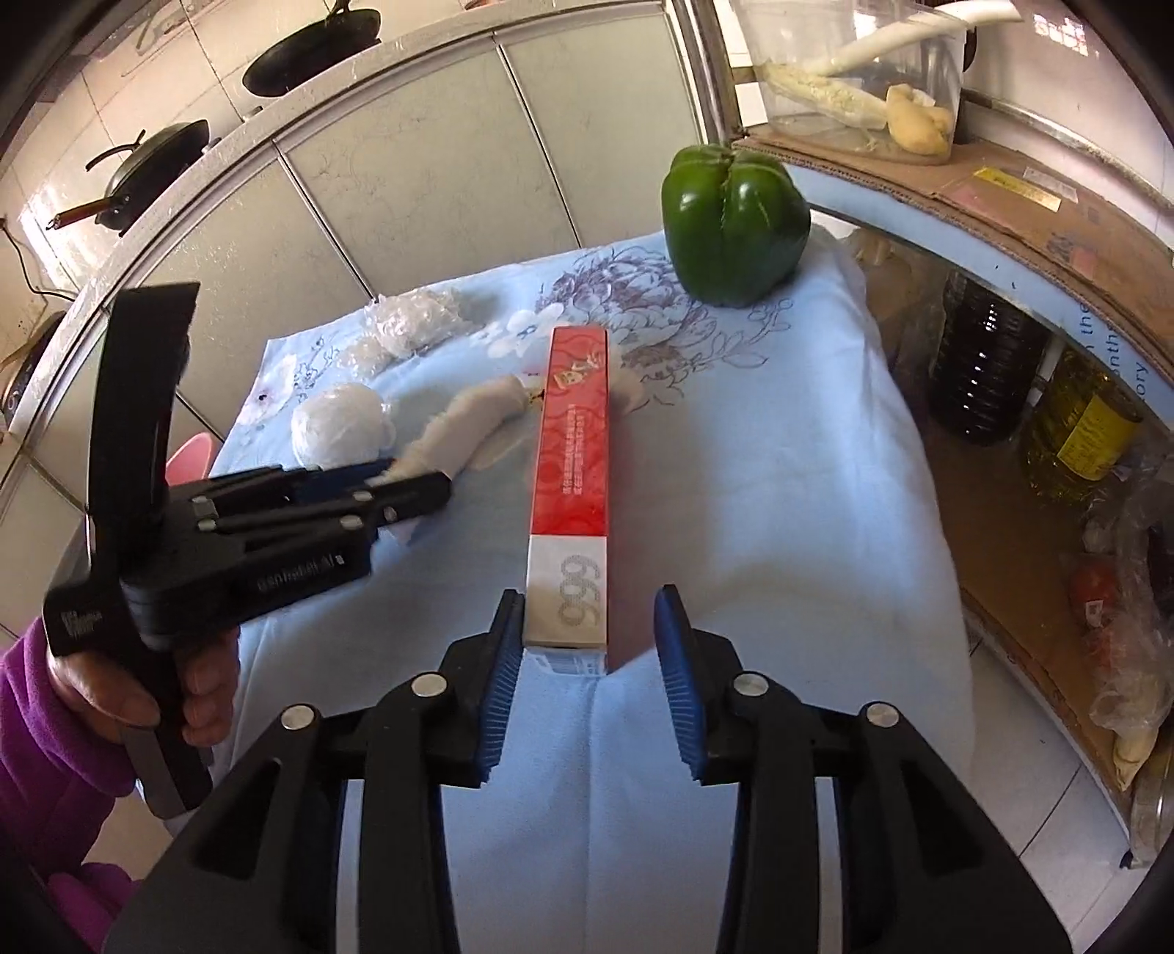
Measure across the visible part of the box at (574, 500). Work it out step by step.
Physical span ≈ 2.3 cm
Opposite edges: (533, 500), (607, 500)
Apparent span = 607 - 533 = 74 px
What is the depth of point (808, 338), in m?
0.199
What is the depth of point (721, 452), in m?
0.181
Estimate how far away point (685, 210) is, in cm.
18.4
